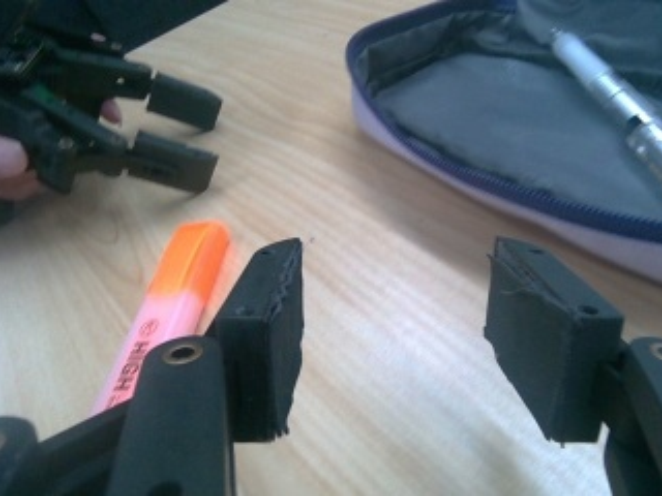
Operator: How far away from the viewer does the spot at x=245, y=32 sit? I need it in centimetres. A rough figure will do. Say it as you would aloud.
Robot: Forty centimetres.
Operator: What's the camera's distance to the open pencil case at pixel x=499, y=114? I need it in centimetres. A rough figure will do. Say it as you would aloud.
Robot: Twenty-one centimetres.
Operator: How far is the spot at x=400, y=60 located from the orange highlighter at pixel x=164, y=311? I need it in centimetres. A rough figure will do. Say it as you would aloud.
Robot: Eighteen centimetres.
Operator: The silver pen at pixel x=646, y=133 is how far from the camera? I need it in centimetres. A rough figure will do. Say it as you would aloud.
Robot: Seventeen centimetres.
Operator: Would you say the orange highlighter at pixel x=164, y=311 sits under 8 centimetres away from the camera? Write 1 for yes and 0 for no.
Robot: 0
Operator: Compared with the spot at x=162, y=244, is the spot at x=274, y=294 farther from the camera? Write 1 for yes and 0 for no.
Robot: 0
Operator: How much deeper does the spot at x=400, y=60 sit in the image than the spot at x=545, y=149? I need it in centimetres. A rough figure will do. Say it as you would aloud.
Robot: Six centimetres.
